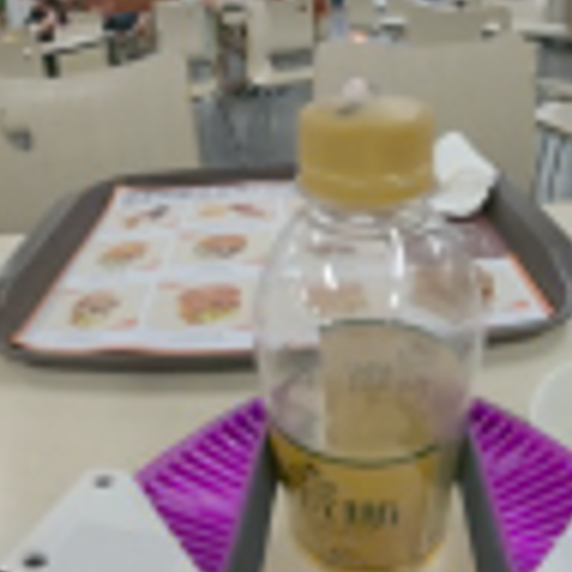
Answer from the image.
Pixel (418, 466) lies at roughly 113 millimetres from the camera.
The Euclidean distance from pixel (394, 69) to pixel (532, 273) measures 414 millimetres.
From the viewpoint of this photo, pixel (279, 436) is 119 millimetres away.
